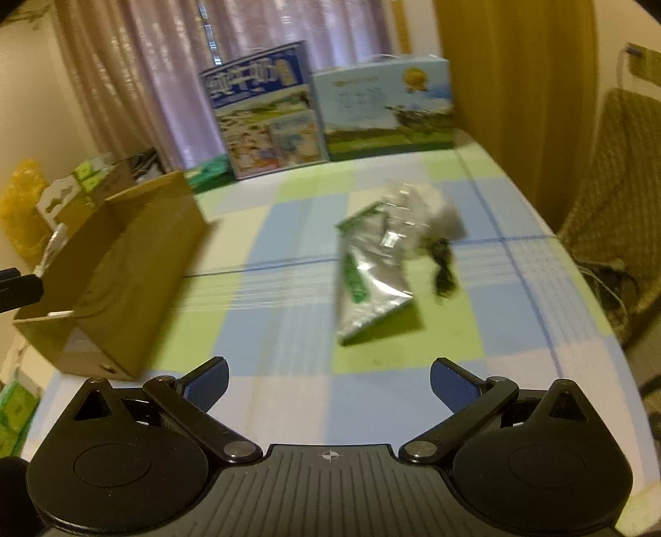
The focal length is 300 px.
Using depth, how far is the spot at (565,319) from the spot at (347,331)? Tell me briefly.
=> About 0.240 meters, straight-line.
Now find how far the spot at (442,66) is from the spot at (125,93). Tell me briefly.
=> roughly 1.729 meters
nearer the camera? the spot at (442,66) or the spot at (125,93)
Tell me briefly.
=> The spot at (442,66) is nearer the lens.
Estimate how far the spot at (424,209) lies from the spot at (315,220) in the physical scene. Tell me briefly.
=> It comes to 0.189 meters.
